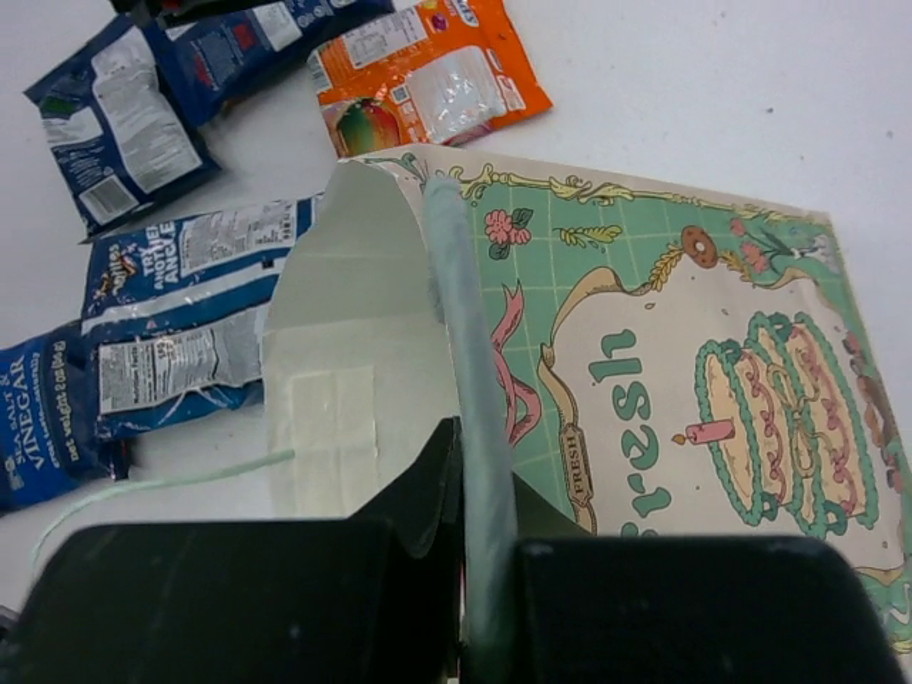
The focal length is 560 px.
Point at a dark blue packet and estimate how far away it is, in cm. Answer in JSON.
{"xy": [128, 157], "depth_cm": 44.4}
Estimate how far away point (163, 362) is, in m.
0.409
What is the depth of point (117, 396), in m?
0.400
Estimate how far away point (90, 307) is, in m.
0.427
